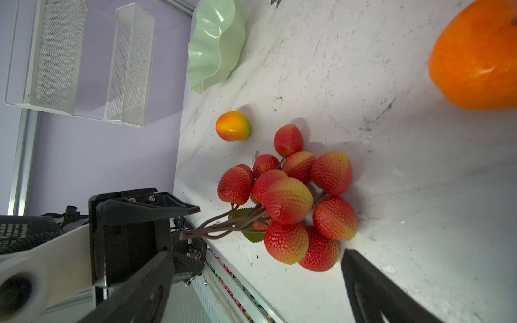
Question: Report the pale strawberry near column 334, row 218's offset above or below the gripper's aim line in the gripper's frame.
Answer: 1.1 in down

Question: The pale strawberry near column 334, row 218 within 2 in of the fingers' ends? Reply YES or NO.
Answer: NO

